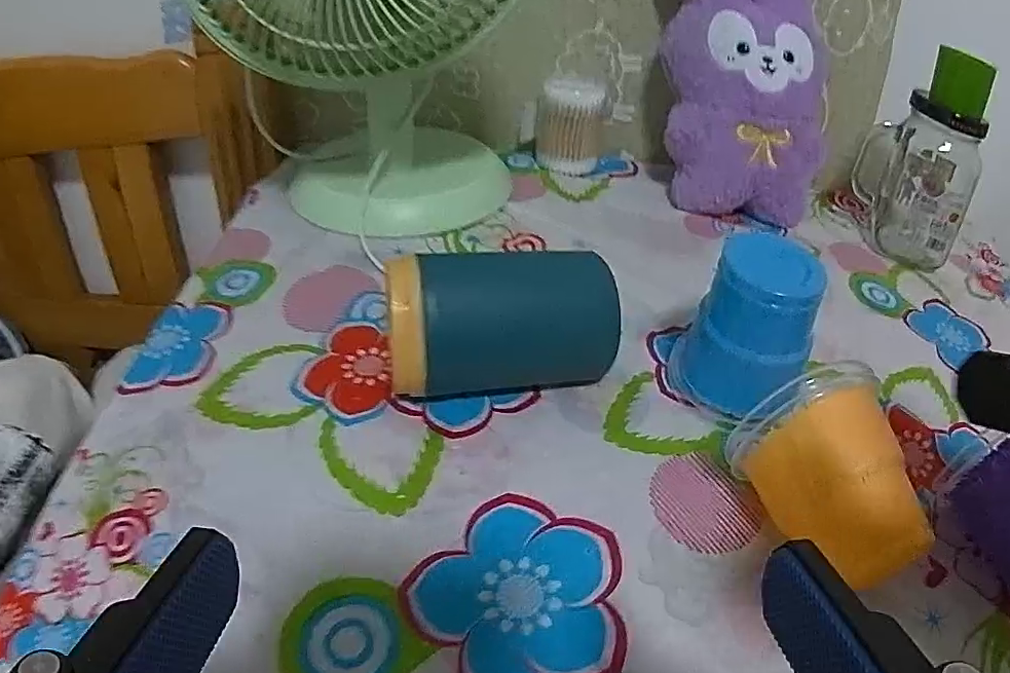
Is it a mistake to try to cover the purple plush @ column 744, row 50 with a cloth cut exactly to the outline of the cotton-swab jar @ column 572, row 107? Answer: yes
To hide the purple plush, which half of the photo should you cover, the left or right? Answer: right
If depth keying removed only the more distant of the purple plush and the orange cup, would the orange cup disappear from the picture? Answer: no
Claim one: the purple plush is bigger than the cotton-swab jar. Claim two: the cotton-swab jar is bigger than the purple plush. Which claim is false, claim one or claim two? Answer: claim two
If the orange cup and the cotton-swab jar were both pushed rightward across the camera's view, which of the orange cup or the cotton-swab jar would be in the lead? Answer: the orange cup
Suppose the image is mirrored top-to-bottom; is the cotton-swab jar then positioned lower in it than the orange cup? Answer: yes
